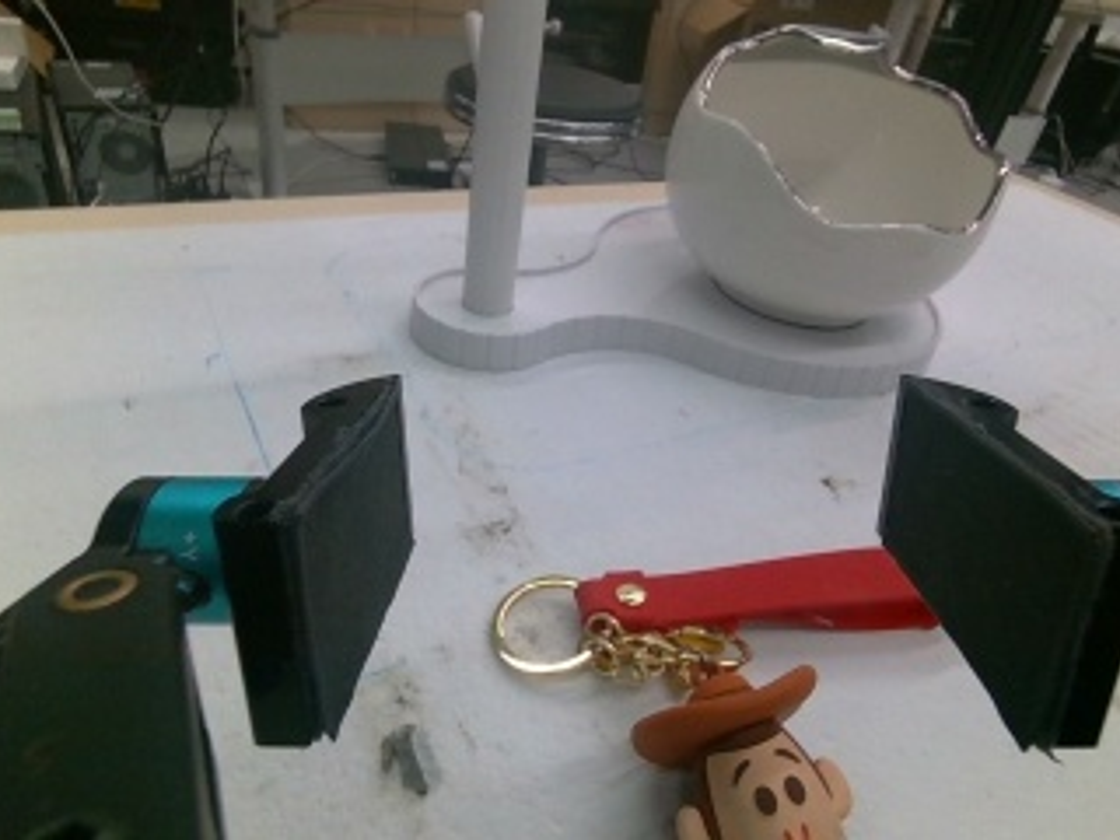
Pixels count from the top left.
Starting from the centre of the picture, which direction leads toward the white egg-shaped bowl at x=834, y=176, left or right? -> Right
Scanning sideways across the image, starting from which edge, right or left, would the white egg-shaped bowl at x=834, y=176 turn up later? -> Left
